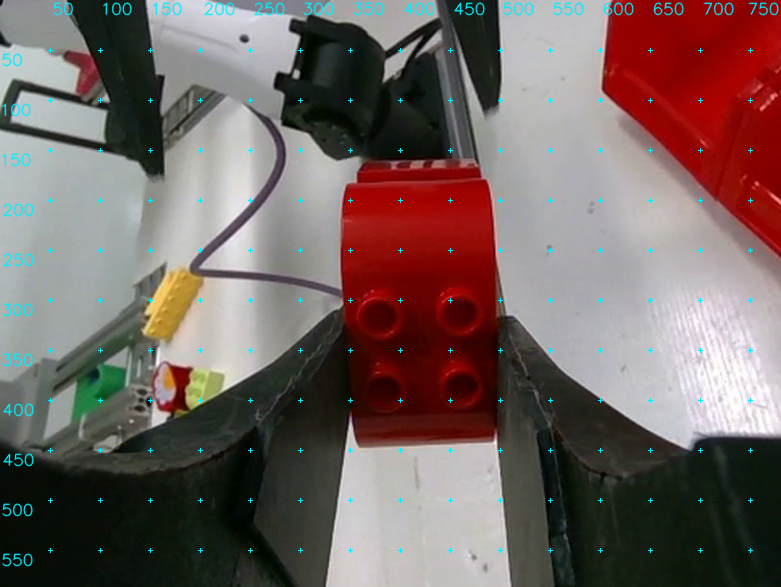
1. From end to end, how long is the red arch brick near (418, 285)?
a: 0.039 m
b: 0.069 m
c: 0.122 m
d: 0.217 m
b: 0.069 m
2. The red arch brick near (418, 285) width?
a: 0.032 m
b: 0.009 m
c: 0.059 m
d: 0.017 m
a: 0.032 m
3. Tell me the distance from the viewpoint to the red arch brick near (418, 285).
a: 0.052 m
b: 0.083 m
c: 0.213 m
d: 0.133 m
d: 0.133 m
